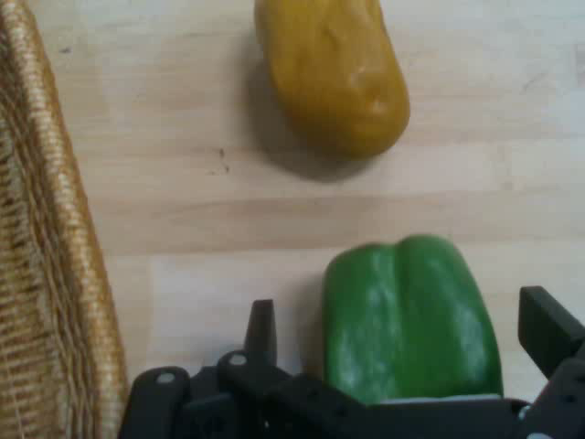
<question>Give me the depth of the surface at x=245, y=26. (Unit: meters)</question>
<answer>0.277 m</answer>
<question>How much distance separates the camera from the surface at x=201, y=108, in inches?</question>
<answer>10.5 in</answer>
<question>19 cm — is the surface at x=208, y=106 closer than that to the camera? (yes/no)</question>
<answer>no</answer>
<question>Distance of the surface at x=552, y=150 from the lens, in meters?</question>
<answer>0.262 m</answer>
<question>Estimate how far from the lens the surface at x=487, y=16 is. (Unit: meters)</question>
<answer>0.279 m</answer>
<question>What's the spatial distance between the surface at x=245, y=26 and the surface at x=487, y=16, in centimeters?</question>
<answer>12.1 cm</answer>
